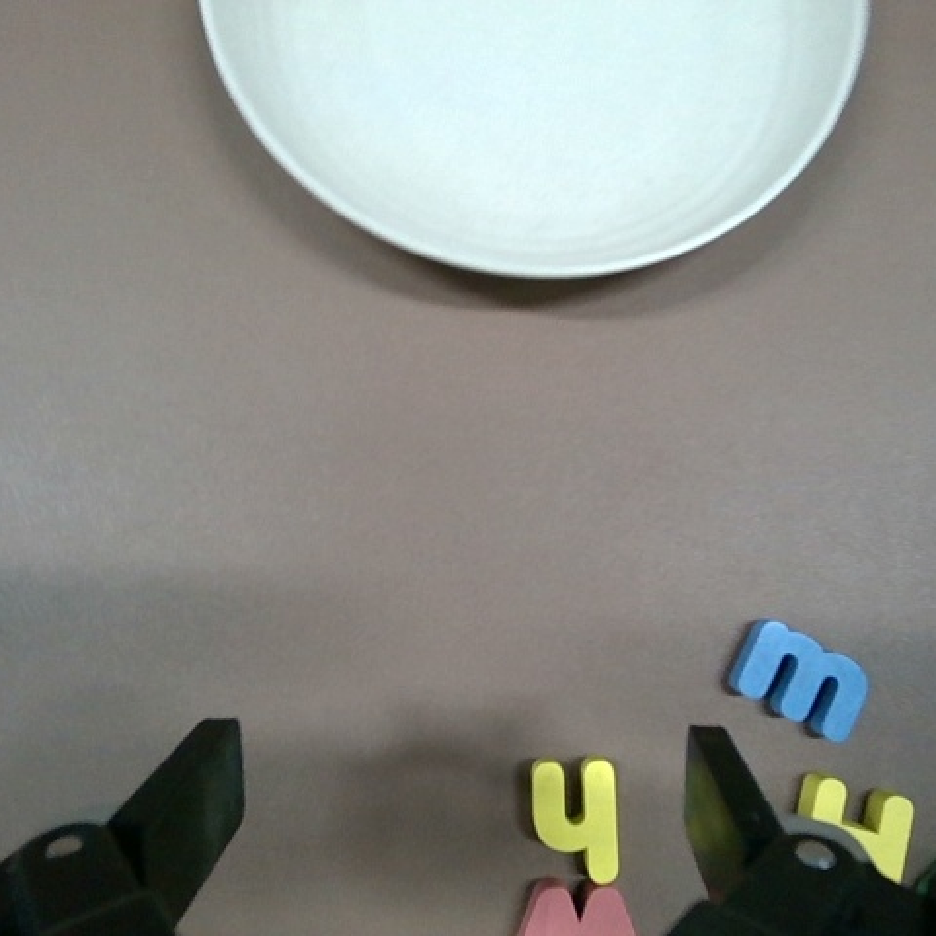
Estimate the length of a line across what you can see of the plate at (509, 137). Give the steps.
Actual size ≈ 16.1 cm
Edge pixels: (260, 139), (823, 139)
Size in pixels = 823 − 260 = 563 px
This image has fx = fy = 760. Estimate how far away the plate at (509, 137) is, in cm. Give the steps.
Distance from the camera = focal length × actual size ÷ size in pixels = 760 × 16.1 ÷ 563 = 21.7 cm
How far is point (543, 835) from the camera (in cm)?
20.9
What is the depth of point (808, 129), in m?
0.22
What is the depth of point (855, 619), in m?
0.23
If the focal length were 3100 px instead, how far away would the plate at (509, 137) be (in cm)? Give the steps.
Distance from the camera = focal length × actual size ÷ size in pixels = 3100 × 16.1 ÷ 563 = 88.7 cm
